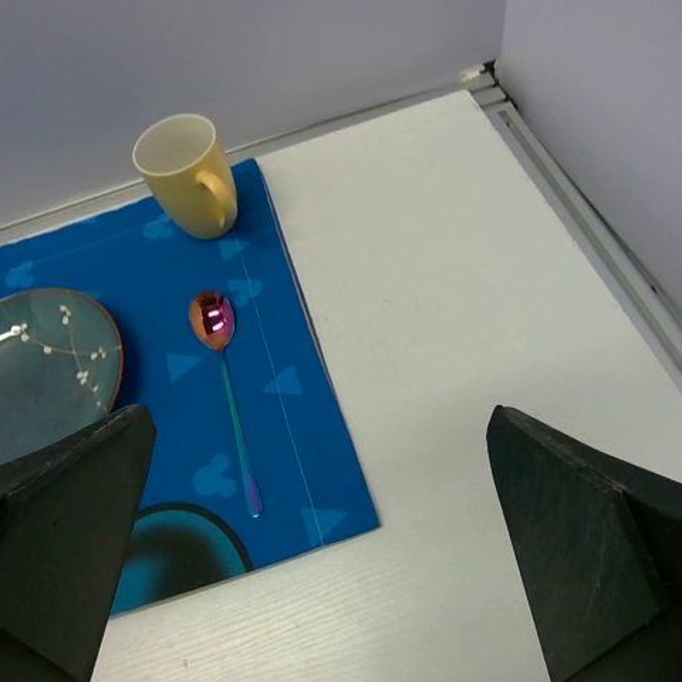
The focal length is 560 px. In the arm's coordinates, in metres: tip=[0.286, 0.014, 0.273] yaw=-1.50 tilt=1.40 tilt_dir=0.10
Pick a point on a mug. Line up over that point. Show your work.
Mug: at (186, 174)
Where the gripper would land: (393, 575)
Gap right in the image ≈ -0.148 m
Gap up in the image ≈ 0.315 m
Image right, in the arm's axes = (cos(yaw), sin(yaw)) = (cos(-1.50), sin(-1.50)) = (0.071, -0.997)
Image up, in the arm's axes = (-sin(yaw), cos(yaw)) = (0.997, 0.071)
Move = gap right × image right + gap up × image up = -0.148 × (0.071, -0.997) + 0.315 × (0.997, 0.071) = (0.304, 0.170) m
Goal = tip + move = (0.286, 0.014) + (0.304, 0.170) = (0.590, 0.184) m
Length of the move = √(0.304² + 0.170²) = 0.348 m
Lined up to begin with (within 0.02 m)? 0.348 ≥ 0.02, so no
